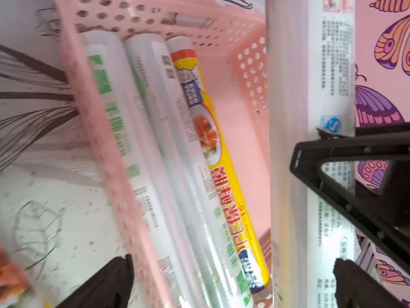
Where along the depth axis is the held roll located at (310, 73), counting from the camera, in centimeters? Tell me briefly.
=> 10.9 centimeters from the camera.
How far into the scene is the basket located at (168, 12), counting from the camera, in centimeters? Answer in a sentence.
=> That's 21.1 centimeters.
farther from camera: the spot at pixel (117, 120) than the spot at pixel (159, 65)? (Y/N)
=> N
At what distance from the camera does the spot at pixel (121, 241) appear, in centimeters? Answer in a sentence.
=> I'd say 22.3 centimeters.
